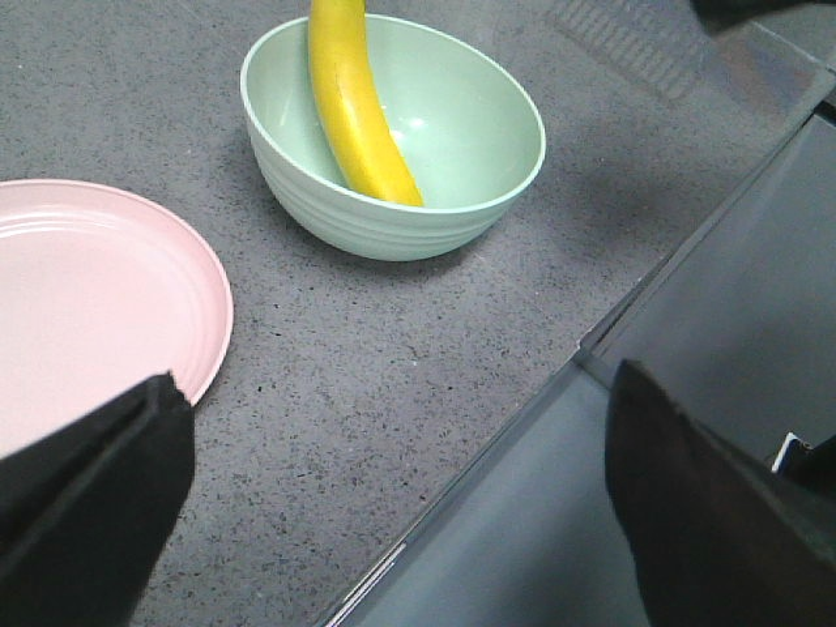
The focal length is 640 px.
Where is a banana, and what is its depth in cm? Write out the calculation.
Location: (370, 160)
Opposite edges: (319, 116), (378, 99)
Span in the image = sqrt((378 - 319)^2 + (116 - 99)^2) = 61 px
True span ≈ 4.3 cm
Distance = focal length * true span / span in the image = 640 * 4.3 / 61 = 45.1 cm
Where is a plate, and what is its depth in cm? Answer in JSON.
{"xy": [118, 297], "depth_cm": 37.8}
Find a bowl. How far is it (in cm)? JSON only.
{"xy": [465, 127], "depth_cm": 48.6}
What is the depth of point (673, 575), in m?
0.087
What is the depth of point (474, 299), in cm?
44.7
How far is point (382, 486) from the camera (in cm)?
34.7
